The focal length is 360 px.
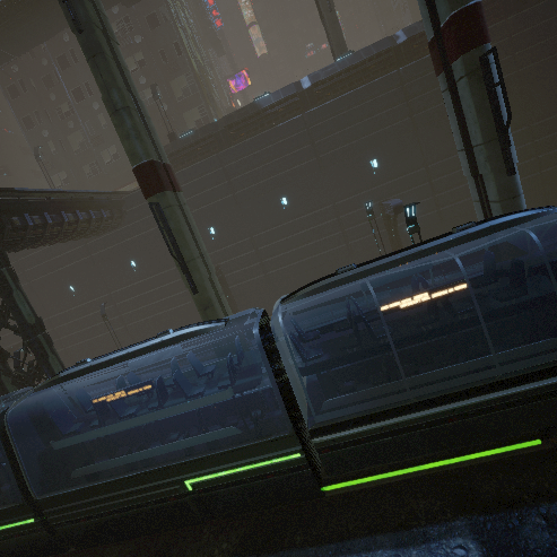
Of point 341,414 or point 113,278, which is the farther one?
point 113,278

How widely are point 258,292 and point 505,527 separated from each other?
786 inches

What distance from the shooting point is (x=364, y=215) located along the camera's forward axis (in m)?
24.8

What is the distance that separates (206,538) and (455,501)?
7067mm

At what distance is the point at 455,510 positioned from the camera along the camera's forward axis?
8936mm

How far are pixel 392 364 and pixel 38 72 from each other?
4237cm

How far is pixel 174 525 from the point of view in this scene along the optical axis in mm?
9777

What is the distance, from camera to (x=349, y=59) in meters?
23.7

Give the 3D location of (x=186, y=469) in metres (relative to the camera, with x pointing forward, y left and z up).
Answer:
(9.10, 2.43, -5.03)

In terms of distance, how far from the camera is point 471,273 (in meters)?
20.5

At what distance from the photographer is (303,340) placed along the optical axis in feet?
32.7

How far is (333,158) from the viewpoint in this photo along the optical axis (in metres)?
24.2

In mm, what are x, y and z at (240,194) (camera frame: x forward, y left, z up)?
(24914, 2741, 5674)

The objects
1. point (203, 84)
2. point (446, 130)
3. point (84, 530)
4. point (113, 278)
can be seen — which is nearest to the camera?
point (84, 530)

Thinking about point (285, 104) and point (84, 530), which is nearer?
point (84, 530)

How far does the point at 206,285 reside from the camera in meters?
13.1

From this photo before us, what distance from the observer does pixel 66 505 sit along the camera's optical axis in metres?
9.60

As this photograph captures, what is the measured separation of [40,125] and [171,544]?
126ft

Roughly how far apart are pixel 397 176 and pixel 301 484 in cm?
2075

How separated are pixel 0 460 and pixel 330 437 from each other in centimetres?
1025

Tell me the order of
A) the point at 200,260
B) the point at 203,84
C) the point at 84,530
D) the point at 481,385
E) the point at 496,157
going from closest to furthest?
1. the point at 481,385
2. the point at 84,530
3. the point at 496,157
4. the point at 200,260
5. the point at 203,84

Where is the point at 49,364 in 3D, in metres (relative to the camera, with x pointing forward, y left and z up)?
(14.01, 9.53, -3.57)

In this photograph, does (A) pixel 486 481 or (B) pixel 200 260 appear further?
(B) pixel 200 260
